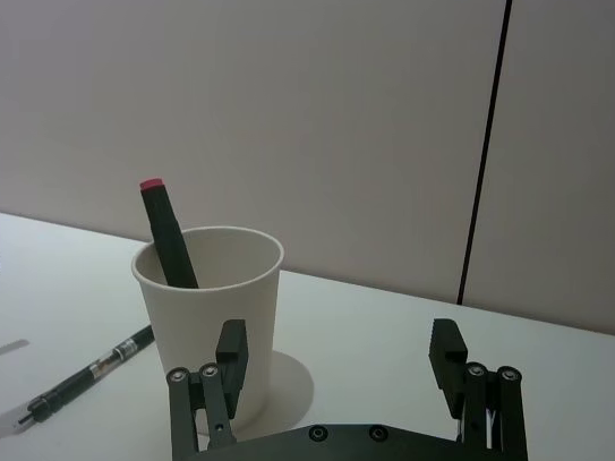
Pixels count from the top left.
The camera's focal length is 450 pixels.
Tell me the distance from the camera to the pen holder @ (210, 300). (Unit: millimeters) 227
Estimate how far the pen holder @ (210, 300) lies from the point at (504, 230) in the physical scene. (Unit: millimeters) 280
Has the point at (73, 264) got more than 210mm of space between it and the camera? Yes.
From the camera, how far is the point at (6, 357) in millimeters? 346
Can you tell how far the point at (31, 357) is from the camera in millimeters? 347
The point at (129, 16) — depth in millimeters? 452
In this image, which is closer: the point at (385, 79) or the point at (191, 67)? point at (385, 79)
